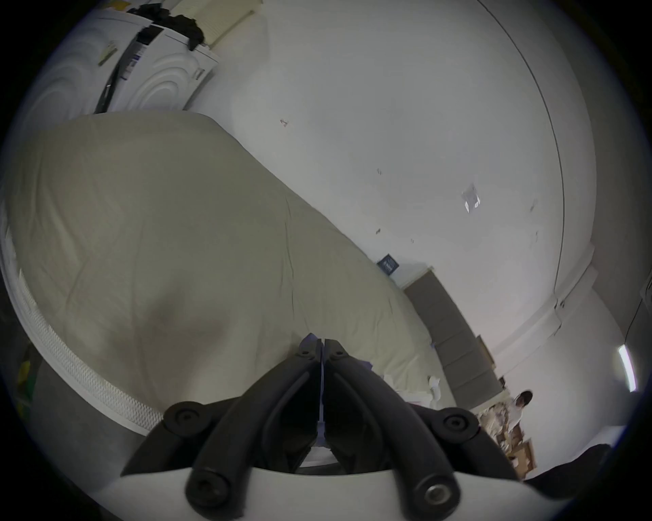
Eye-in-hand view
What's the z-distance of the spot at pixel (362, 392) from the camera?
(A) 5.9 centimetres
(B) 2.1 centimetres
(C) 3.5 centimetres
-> (A)
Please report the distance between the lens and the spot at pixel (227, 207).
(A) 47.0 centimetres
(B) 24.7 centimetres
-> (A)
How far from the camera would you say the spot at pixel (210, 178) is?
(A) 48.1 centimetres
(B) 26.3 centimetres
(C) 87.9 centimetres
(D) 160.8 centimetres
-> (A)
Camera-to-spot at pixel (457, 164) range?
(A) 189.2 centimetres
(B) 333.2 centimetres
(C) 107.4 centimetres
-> (C)
